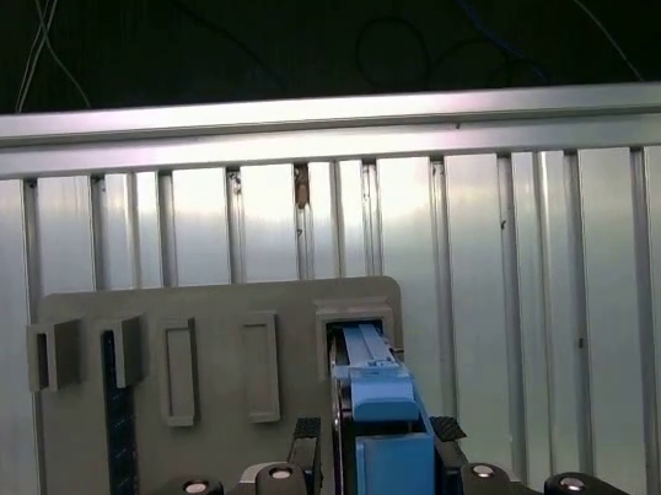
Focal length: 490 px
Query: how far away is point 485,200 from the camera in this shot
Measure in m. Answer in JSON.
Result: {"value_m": 0.286}
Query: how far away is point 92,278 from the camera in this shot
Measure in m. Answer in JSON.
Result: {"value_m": 0.288}
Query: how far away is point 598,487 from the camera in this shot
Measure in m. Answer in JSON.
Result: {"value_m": 0.104}
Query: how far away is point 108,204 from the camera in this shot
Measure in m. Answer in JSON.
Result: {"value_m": 0.289}
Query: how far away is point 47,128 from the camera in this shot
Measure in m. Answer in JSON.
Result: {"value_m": 0.288}
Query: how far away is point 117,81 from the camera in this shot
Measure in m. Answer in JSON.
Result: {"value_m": 1.129}
